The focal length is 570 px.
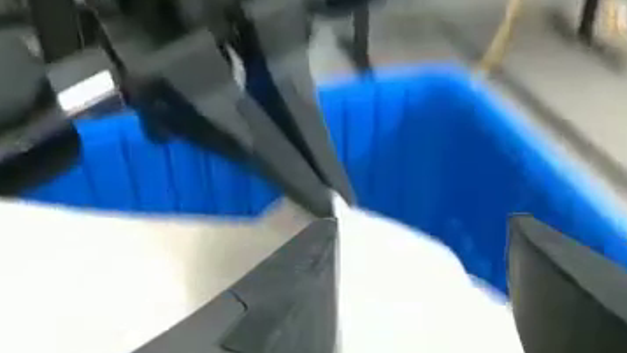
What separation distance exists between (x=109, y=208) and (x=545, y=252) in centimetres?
47.8

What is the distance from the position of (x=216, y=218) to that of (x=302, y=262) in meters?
0.478

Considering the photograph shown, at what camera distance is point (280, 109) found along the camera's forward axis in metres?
0.212

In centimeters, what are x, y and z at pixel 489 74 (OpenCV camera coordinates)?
(91.3, -52.8, 286.6)

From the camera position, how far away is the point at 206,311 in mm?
70

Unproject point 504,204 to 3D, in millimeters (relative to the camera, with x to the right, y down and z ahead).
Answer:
(164, 24, 478)

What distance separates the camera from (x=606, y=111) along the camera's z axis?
256.0cm

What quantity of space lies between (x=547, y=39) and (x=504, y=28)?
26.4 centimetres

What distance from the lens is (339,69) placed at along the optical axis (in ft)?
9.377

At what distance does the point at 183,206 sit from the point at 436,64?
2.611 m

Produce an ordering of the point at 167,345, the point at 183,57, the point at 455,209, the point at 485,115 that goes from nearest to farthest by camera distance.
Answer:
the point at 167,345 → the point at 183,57 → the point at 485,115 → the point at 455,209

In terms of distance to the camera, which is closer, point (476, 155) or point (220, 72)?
point (220, 72)

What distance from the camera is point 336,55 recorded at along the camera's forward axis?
2.983m

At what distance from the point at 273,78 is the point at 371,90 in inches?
12.52

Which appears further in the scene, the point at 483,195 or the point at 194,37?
the point at 483,195

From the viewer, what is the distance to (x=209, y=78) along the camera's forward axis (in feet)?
0.646

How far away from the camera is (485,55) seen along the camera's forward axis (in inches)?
120.18

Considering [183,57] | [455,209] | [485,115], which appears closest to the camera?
[183,57]

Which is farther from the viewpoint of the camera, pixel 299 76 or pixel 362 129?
pixel 362 129

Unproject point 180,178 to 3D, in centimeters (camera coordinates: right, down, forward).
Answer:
(-11.5, 0.1, 51.6)

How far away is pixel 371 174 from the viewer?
57.0 centimetres

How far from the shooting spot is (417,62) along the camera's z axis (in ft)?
9.786

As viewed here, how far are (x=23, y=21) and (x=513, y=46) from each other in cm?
271.0
